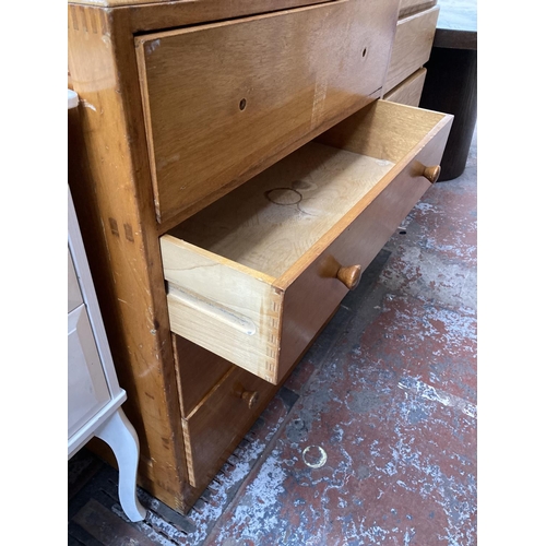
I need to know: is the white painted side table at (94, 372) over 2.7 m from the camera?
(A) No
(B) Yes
(A)
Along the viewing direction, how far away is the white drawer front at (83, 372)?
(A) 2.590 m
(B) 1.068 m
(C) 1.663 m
(B)
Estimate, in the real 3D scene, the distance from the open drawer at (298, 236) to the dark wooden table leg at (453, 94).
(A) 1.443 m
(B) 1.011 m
(A)
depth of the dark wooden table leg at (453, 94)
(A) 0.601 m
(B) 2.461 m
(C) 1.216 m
(B)
